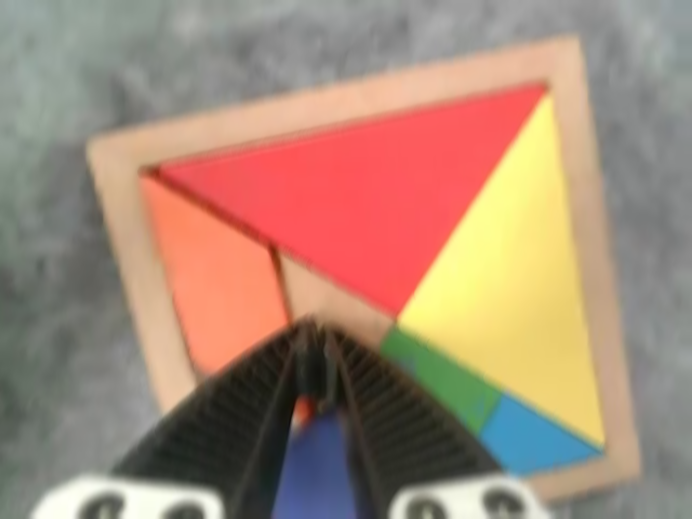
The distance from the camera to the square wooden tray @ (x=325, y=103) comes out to 0.122 meters.
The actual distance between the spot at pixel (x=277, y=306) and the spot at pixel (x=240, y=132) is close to 0.045 meters.
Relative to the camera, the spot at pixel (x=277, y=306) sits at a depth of 0.128 meters.
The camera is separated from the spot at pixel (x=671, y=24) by 0.131 meters.
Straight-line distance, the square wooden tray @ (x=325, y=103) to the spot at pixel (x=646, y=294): 0.105 meters.
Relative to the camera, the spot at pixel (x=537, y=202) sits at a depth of 0.127 meters.
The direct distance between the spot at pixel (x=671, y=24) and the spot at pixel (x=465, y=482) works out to 0.131 meters.
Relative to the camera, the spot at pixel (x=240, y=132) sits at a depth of 0.122 meters.
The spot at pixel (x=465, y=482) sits 0.077 meters from the camera.
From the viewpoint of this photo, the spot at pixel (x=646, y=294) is 0.140 meters away.
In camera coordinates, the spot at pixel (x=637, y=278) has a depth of 0.140 meters.
